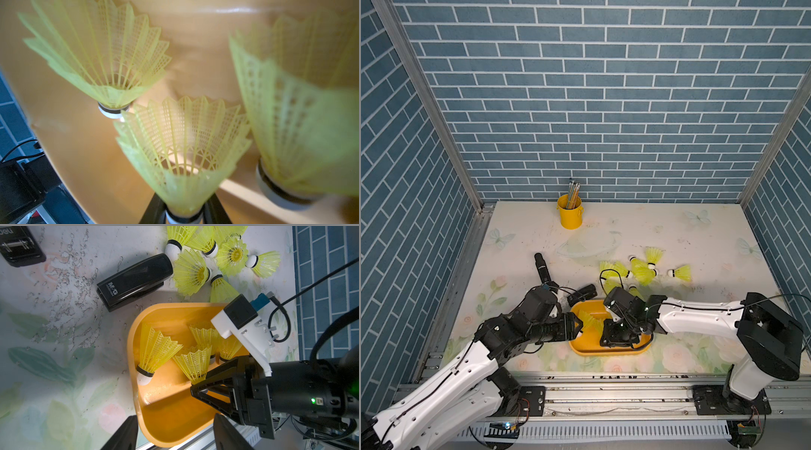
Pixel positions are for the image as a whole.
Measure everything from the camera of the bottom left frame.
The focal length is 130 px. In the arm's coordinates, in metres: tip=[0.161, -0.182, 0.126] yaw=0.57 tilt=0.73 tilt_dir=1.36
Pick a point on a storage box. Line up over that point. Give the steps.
Storage box: at (167, 427)
Where the gripper would land: (139, 386)
Gap right in the image ≈ 0.033 m
Gap up in the image ≈ -0.054 m
Image right, in the arm's axes = (cos(yaw), sin(yaw)) = (cos(0.57), sin(0.57)) = (0.842, 0.540)
Image up, in the arm's axes = (-sin(yaw), cos(yaw)) = (-0.540, 0.842)
Move = gap right · image right + gap up · image up = 0.033 · (0.842, 0.540) + (-0.054) · (-0.540, 0.842) = (0.057, -0.028) m
Goal = tip + move = (0.161, -0.182) + (0.057, -0.028) = (0.218, -0.210) m
Length of the move = √(0.057² + (-0.028)²) = 0.064 m
Lined up before moving (within 0.02 m)? 0.064 ≥ 0.02, so no
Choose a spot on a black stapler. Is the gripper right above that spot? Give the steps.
Black stapler: at (135, 280)
Where the gripper would land: (139, 386)
Gap right in the image ≈ -0.010 m
Gap up in the image ≈ 0.130 m
Image right, in the arm's axes = (cos(yaw), sin(yaw)) = (cos(0.57), sin(0.57)) = (0.842, 0.540)
Image up, in the arm's axes = (-sin(yaw), cos(yaw)) = (-0.540, 0.842)
Move = gap right · image right + gap up · image up = -0.010 · (0.842, 0.540) + 0.130 · (-0.540, 0.842) = (-0.079, 0.104) m
Goal = tip + move = (0.161, -0.182) + (-0.079, 0.104) = (0.082, -0.078) m
Length of the move = √((-0.079)² + 0.104²) = 0.131 m
Lined up (within 0.02 m)? 0.131 ≥ 0.02, so no
